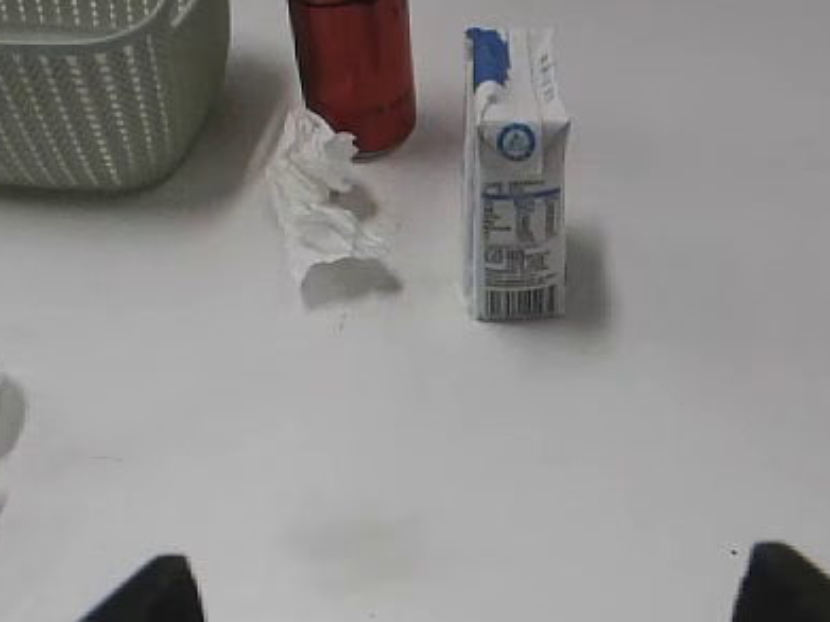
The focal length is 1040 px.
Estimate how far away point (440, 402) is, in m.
0.432
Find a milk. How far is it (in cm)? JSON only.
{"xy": [514, 179], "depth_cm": 39.6}
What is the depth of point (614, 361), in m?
0.445
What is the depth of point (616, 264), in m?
0.481
